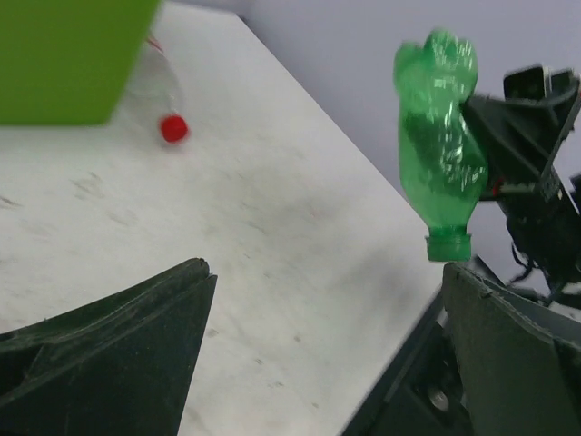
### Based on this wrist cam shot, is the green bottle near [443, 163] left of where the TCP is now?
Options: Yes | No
No

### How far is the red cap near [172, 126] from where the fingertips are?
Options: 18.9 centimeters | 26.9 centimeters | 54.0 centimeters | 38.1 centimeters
38.1 centimeters

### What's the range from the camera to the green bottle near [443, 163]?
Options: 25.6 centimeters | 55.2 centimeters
25.6 centimeters

